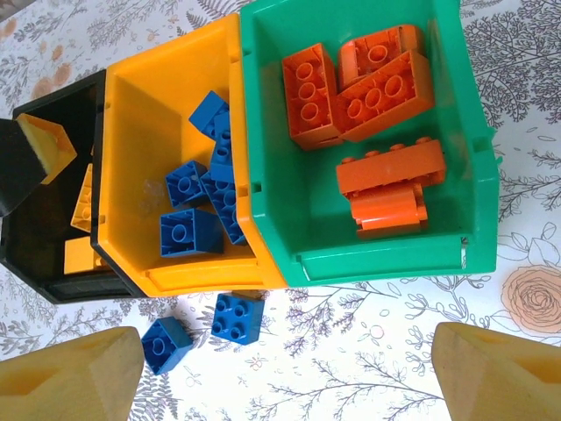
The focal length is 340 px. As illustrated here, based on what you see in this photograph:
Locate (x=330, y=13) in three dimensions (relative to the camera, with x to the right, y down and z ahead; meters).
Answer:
(0.031, -0.126, 0.218)

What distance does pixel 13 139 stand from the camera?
201 mm

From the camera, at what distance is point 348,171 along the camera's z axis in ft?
0.72

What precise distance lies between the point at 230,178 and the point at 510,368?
20.7cm

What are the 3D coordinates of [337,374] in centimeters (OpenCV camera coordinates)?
(3.8, 11.3, 23.5)

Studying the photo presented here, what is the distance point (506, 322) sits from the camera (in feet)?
0.66

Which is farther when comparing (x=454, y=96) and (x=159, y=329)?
(x=159, y=329)

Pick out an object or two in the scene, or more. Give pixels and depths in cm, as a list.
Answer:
- yellow-orange bin (141, 97): 27.9 cm
- green bin (280, 175): 21.1 cm
- table (368, 352): 22.9 cm

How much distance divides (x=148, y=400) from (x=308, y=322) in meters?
0.17

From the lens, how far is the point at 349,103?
0.792ft

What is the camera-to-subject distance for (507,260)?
8.08 inches

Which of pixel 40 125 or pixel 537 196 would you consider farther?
pixel 40 125

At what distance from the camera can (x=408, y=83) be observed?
20.6cm

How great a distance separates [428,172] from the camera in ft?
0.65

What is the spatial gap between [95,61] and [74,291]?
27.2cm

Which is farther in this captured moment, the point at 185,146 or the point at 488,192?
the point at 185,146

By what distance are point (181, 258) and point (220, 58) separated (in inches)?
5.98

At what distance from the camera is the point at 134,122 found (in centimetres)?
27.0
